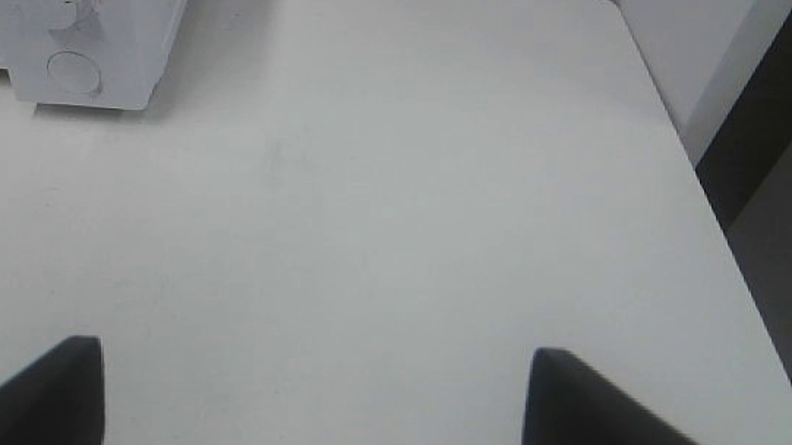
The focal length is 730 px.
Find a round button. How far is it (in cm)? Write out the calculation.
Location: (75, 72)
Edges: (49, 72), (100, 72)
Size in the image = 100 - 49 = 51 px
True size ~ 3.4 cm
Distance from the camera = focal length * true size / size in the image = 730 * 3.4 / 51 = 48.7 cm
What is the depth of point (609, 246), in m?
0.481
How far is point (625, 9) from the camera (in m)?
0.666
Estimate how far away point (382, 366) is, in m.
0.411
